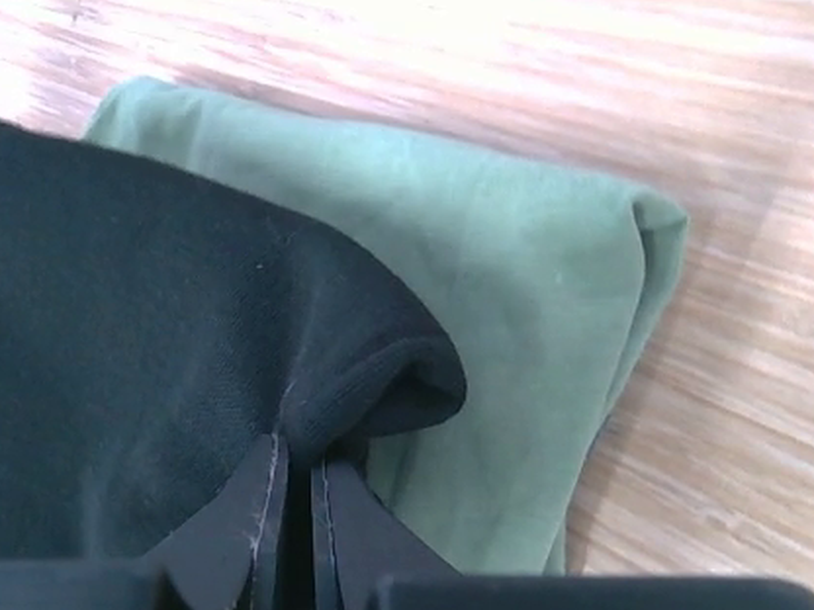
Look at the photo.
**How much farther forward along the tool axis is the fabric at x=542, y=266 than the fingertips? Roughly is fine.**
0.03 meters ahead.

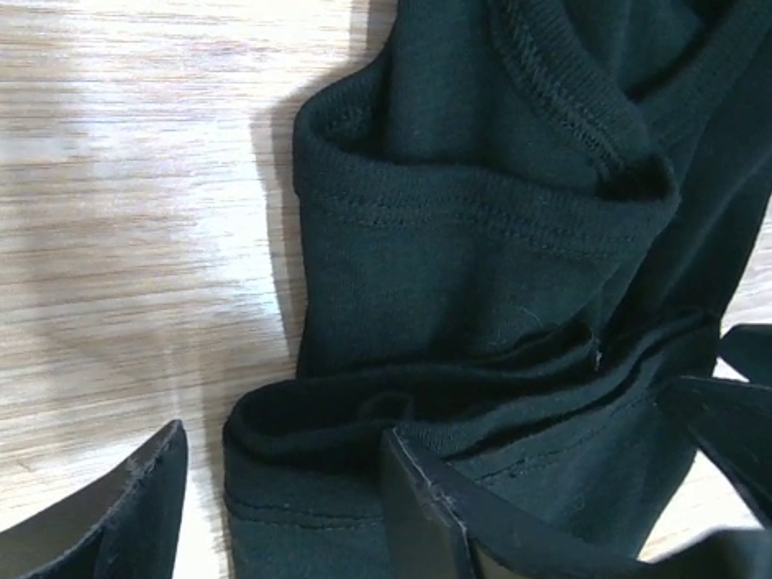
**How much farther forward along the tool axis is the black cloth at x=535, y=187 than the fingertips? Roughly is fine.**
0.04 meters ahead.

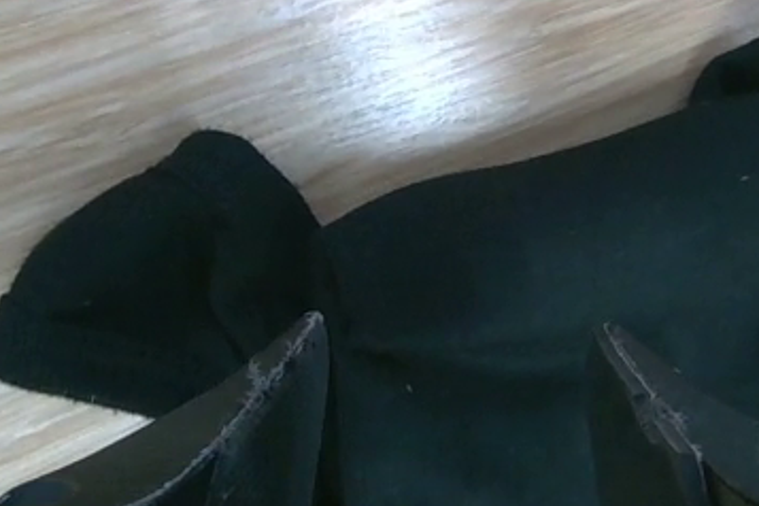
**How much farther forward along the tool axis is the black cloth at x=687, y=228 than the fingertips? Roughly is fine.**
0.04 meters ahead.

